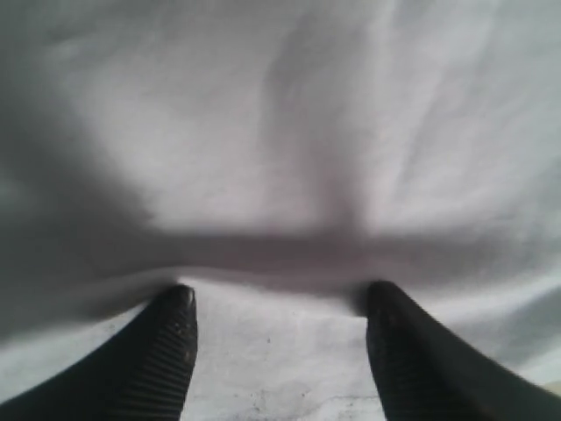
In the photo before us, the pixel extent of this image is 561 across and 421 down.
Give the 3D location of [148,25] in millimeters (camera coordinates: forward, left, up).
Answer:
(96, 29, 37)

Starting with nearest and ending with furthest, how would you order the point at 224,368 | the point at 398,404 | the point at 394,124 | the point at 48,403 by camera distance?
the point at 48,403
the point at 398,404
the point at 394,124
the point at 224,368

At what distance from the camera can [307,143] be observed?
0.12 metres

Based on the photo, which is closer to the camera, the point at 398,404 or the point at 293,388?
the point at 398,404

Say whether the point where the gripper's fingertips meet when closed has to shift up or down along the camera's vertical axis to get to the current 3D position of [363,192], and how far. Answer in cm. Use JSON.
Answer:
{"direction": "up", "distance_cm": 3.4}

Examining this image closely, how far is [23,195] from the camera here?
10.5cm

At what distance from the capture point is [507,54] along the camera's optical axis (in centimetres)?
11.7

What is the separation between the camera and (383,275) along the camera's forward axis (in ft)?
0.46

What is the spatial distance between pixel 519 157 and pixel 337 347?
3.31 inches

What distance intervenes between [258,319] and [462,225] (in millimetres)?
71

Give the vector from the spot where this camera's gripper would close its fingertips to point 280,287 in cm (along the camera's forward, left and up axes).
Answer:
(1.3, 0.1, 0.5)

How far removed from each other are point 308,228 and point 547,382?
136mm

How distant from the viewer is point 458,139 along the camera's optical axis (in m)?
0.12

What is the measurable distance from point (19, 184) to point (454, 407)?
0.334 ft

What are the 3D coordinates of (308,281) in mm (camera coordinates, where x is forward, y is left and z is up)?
(134, -9, -28)

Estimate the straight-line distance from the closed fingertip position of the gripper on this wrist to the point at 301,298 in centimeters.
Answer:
1.7

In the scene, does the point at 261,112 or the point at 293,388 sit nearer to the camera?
the point at 261,112

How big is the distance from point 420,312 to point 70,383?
7.1cm

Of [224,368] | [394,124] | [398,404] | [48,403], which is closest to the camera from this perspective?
[48,403]

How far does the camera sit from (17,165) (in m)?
0.10

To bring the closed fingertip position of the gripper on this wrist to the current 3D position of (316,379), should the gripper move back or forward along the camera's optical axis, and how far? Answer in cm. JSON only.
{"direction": "forward", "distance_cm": 3.3}

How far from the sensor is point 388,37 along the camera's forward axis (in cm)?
10.8

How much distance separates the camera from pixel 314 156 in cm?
11.7

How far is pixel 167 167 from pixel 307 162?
0.04 metres

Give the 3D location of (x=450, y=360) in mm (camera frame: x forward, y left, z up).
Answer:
(79, -31, -30)

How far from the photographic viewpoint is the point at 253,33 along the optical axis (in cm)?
10.1

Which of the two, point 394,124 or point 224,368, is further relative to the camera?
point 224,368
